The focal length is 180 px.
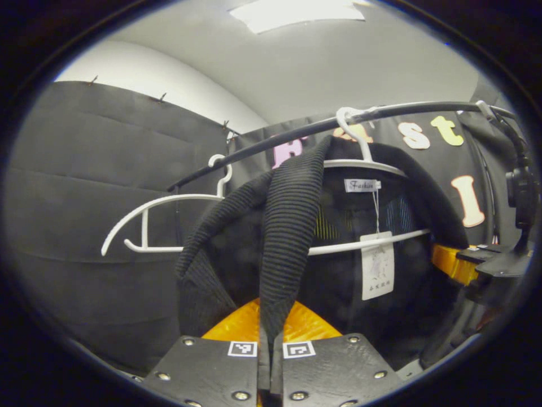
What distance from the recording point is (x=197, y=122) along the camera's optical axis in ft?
3.909

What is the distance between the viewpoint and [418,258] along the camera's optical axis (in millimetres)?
170

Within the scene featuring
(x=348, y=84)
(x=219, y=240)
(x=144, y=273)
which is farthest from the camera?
(x=348, y=84)

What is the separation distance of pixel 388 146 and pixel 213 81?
2514 mm

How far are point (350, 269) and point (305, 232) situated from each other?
0.388ft

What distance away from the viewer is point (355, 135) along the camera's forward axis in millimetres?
206

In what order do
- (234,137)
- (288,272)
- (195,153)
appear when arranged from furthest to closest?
1. (234,137)
2. (195,153)
3. (288,272)

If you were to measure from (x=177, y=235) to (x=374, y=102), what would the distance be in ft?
10.101

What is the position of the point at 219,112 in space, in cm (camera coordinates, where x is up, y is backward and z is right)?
(117.7, -175.5, -57.7)

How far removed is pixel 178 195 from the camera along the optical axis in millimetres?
262

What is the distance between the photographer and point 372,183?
0.197 meters

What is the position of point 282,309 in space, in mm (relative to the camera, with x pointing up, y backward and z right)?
(-73, -93, 7)

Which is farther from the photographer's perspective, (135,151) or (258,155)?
(258,155)

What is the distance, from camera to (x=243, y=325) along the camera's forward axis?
0.279 ft

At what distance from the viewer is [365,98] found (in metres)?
2.018

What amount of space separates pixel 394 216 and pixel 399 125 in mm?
1132

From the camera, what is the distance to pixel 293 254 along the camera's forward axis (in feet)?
0.358

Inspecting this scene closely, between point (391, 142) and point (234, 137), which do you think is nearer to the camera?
point (391, 142)

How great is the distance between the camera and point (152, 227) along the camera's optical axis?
2.479ft

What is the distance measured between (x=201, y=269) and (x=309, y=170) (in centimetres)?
12.5

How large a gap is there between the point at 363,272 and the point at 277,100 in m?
2.815

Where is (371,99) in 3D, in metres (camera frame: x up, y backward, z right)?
(1.797, -1.999, 1.520)

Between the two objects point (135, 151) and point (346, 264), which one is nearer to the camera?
point (346, 264)
